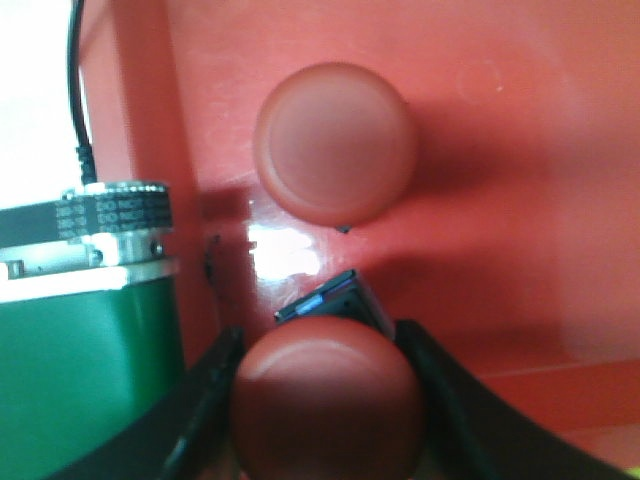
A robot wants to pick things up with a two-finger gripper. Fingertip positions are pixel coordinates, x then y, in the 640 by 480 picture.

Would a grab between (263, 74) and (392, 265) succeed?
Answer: Yes

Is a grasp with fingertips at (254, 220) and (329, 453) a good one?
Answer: No

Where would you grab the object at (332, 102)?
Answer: [[231, 176], [442, 149]]

